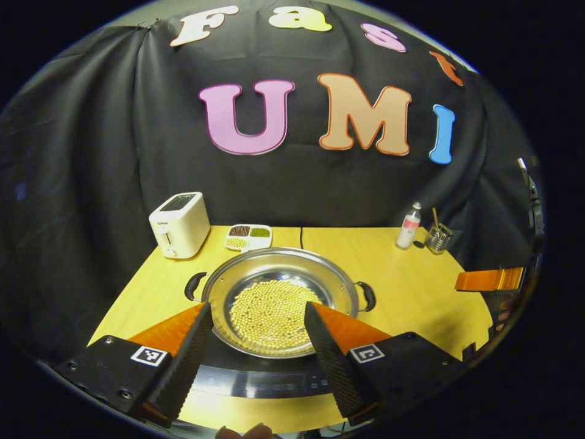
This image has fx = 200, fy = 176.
the spot at pixel x=374, y=131 vs the induction cooktop at x=255, y=371 depth delta:
32.4 centimetres
estimated depth of the spot at pixel x=292, y=101:
49.8 centimetres
the spot at pixel x=390, y=174 compared to the spot at pixel x=342, y=126, nearer:
the spot at pixel x=342, y=126
viewer distance to the spot at pixel x=372, y=278:
51.2 centimetres
